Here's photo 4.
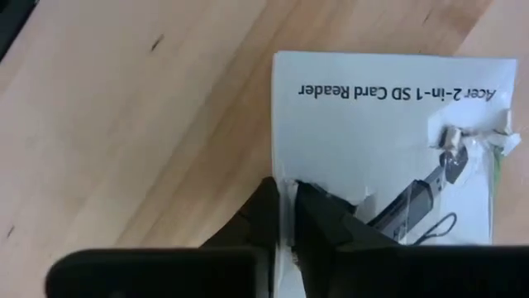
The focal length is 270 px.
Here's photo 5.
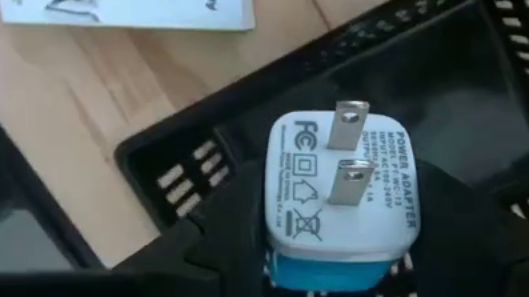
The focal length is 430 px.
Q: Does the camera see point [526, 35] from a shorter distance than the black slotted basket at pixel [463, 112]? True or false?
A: True
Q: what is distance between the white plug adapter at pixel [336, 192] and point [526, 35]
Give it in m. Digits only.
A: 0.121
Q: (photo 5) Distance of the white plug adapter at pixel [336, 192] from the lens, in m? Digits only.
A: 0.088
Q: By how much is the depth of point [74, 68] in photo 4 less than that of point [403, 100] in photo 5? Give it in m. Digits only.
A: 0.100
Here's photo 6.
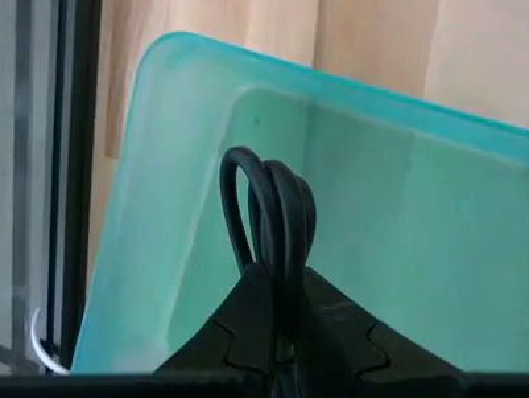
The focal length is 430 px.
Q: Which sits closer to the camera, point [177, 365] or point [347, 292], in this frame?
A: point [177, 365]
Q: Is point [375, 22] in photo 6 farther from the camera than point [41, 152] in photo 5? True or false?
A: False
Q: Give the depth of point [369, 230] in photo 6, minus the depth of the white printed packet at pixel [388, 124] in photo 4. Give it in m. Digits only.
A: 0.075
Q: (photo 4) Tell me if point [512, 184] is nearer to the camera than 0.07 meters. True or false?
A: False
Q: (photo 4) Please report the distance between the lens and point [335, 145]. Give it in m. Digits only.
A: 0.102
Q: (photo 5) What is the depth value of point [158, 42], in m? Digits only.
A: 0.201
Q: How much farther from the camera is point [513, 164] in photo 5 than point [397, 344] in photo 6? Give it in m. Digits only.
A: 0.123
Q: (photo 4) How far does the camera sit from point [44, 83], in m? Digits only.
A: 0.092
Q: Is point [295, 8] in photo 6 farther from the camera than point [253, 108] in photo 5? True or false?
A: False
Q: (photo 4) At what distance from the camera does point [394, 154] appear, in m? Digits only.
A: 0.103
